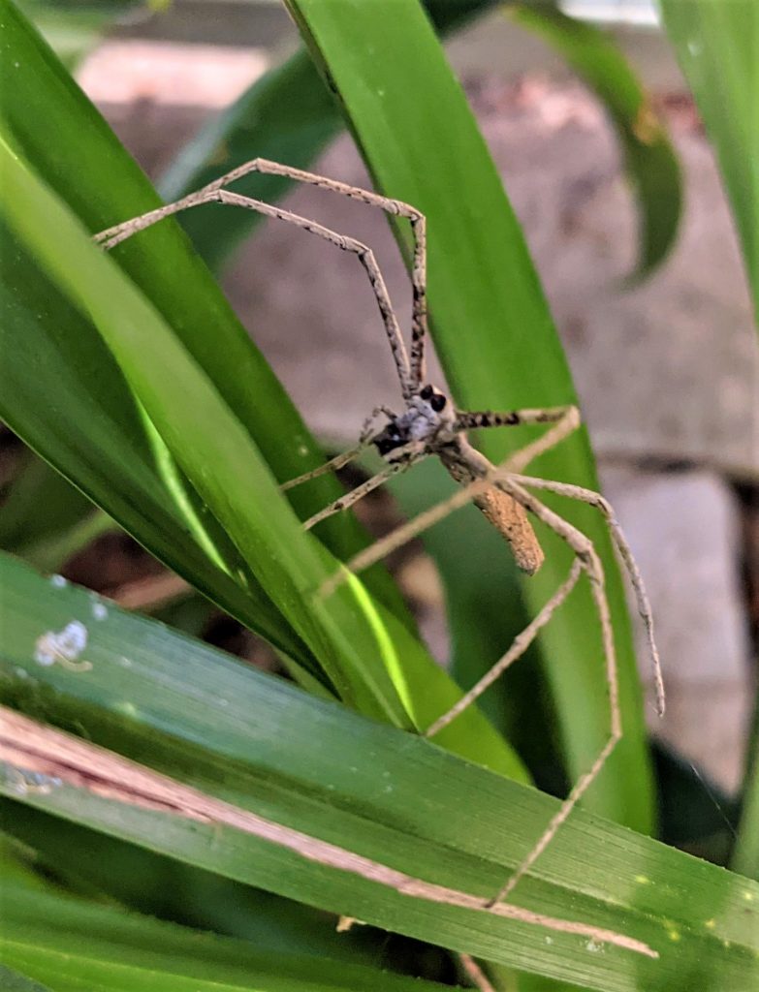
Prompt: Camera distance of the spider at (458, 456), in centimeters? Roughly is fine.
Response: Approximately 9 cm.

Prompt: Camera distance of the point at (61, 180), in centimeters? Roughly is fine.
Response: Approximately 7 cm.

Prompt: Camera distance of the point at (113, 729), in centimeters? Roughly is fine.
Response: Approximately 7 cm.

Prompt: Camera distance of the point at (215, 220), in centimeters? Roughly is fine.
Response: Approximately 11 cm.

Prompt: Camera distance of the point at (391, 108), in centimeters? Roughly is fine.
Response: Approximately 8 cm.

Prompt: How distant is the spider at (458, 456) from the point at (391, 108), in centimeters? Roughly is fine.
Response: I'd say 3 cm.

